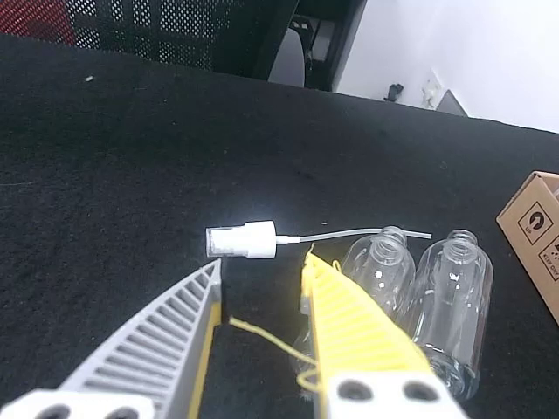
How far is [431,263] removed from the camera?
237 millimetres

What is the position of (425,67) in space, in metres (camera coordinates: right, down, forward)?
(0.662, -0.581, 1.699)

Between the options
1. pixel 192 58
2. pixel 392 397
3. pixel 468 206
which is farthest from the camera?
pixel 192 58

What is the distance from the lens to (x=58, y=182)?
26.7 centimetres

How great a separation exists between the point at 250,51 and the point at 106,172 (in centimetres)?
27.7

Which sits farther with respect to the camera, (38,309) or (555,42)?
(555,42)

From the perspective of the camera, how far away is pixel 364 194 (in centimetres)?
32.6

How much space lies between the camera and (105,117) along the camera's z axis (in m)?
0.326

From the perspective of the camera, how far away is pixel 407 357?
91mm

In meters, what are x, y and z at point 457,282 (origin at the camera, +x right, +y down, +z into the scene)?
(0.102, 0.043, 0.217)

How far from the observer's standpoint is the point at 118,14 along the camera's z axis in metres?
0.527

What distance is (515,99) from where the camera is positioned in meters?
1.209

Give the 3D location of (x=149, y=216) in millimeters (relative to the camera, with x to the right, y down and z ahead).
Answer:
(-79, 8, 261)

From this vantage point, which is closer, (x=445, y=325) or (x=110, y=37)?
(x=445, y=325)

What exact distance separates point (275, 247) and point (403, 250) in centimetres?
7.6

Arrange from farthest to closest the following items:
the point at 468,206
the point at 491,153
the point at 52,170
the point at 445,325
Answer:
1. the point at 491,153
2. the point at 468,206
3. the point at 52,170
4. the point at 445,325

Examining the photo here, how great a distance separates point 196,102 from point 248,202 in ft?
0.432

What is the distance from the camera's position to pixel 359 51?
1894 millimetres

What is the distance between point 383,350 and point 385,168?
0.936ft

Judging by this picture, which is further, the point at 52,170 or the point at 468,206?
the point at 468,206

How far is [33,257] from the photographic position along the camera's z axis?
0.736ft

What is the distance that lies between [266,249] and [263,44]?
0.313m

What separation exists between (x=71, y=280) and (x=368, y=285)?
163 millimetres
